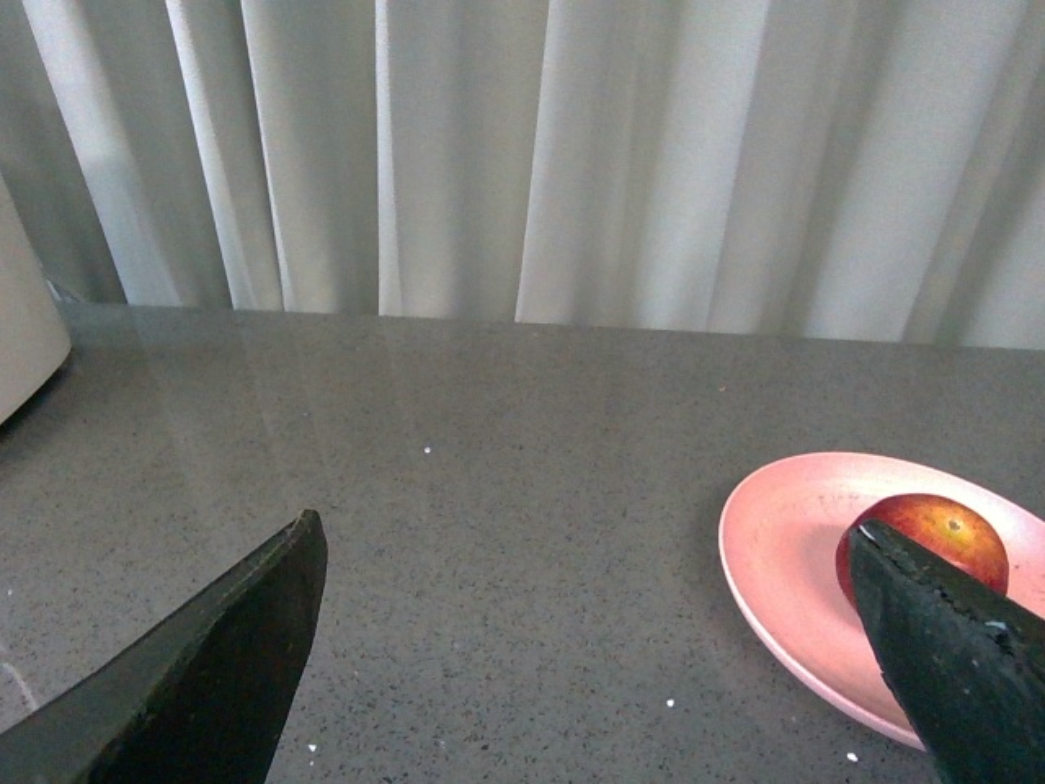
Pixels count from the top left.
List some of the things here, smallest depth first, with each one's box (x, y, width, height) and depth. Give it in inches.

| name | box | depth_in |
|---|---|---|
| red apple | [836, 493, 173, 115] | 13.4 |
| pink plate | [718, 452, 327, 296] | 17.4 |
| white curtain | [0, 0, 1045, 348] | 24.5 |

